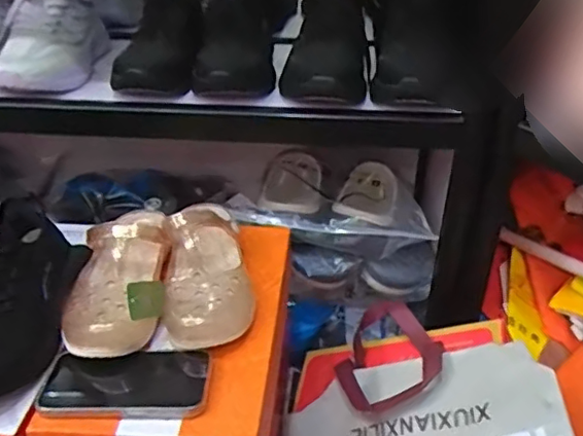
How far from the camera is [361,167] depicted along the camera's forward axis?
2.875 feet

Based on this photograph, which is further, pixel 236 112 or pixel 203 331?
pixel 236 112

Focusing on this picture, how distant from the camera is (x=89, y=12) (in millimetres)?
777

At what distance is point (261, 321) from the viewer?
1.997ft

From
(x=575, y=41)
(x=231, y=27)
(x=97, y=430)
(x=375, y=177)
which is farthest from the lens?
(x=375, y=177)

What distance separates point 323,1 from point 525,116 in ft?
0.86

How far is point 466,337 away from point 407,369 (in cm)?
8.4

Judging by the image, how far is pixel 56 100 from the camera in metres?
0.69

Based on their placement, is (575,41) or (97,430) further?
(575,41)

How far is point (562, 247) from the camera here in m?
0.88

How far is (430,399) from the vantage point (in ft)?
2.20

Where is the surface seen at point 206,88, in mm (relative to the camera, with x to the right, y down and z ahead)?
(-97, -147, 687)

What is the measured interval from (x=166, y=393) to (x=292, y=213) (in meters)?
0.29

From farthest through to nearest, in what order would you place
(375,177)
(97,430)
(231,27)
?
(375,177)
(231,27)
(97,430)

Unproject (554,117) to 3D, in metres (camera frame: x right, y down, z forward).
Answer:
(0.277, -0.106, 0.634)

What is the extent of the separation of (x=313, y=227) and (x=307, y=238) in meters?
0.02

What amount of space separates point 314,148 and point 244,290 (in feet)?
0.96

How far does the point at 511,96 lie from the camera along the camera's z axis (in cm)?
63.9

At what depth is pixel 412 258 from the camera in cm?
81.5

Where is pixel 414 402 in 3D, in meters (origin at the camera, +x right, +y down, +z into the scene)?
(0.138, 0.207, 0.675)

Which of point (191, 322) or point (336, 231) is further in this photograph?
point (336, 231)

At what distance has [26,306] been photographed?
55.8 cm

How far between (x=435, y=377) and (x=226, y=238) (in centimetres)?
28.5
